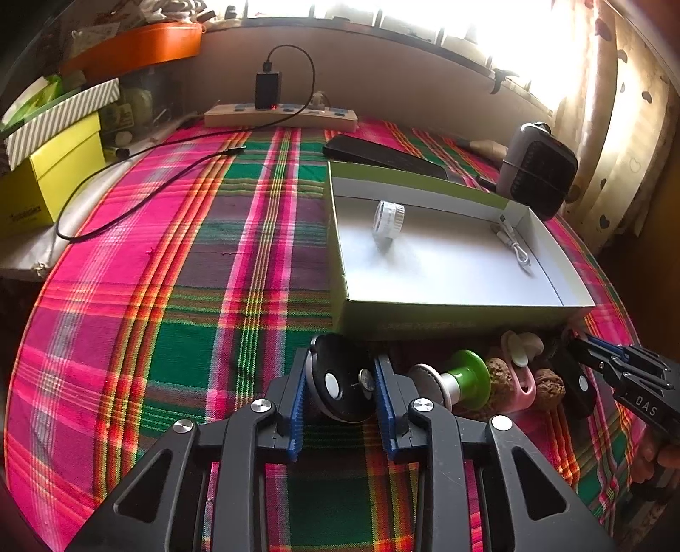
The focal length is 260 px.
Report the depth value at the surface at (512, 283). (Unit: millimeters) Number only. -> 201
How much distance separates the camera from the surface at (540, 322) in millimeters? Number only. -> 153
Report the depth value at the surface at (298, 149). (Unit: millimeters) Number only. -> 297
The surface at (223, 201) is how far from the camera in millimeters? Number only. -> 206
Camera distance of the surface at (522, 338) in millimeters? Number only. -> 140
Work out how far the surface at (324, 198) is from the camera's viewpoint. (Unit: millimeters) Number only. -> 210
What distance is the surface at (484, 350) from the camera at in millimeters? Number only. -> 149
